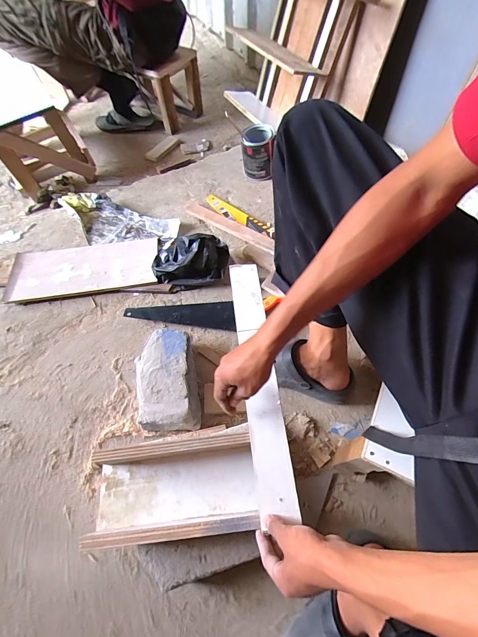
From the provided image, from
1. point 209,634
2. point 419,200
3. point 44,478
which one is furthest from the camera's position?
point 44,478

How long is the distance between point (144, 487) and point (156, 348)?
26.6cm

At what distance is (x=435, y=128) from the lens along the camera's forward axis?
0.979 m

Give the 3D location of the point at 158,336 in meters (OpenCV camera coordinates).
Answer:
(-0.176, 0.039, 0.679)

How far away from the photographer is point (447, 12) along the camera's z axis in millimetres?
802

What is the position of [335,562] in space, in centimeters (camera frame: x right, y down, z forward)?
(10.0, 25.1, 31.7)

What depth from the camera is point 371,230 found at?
1.078 feet

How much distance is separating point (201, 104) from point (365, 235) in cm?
132.1

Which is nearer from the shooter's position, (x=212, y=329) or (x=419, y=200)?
(x=419, y=200)

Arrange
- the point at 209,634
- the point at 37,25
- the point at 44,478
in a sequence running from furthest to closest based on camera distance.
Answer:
the point at 37,25
the point at 44,478
the point at 209,634

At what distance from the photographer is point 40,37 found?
0.912m

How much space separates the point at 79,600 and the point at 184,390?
0.380m

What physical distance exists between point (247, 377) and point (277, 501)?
195 millimetres

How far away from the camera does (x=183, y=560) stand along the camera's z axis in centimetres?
48.6

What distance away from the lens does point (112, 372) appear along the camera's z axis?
2.349 ft

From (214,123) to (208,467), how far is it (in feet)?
4.407

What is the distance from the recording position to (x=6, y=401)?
0.688 m

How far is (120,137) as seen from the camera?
4.119ft

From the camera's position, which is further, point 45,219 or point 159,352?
point 45,219

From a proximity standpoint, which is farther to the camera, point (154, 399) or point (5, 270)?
point (5, 270)

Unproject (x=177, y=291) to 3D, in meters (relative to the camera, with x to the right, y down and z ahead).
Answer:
(-0.162, -0.071, 0.822)

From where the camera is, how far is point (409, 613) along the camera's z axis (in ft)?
0.841

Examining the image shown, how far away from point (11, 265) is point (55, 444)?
55.0cm
